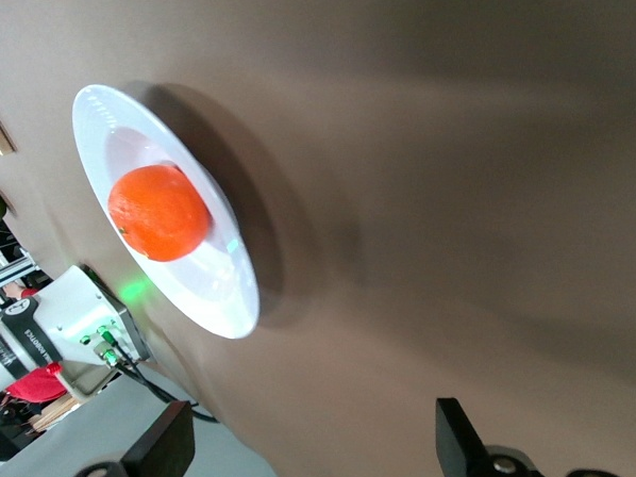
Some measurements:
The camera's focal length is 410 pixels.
If the image were cropped to keep only x >= width / 2, would the orange near (160, 210) be cut out?
A. no B. yes
Answer: B
To bring the orange near (160, 210) within the gripper's grasp, should the gripper travel toward the camera image's left side?
A. no B. yes
Answer: B
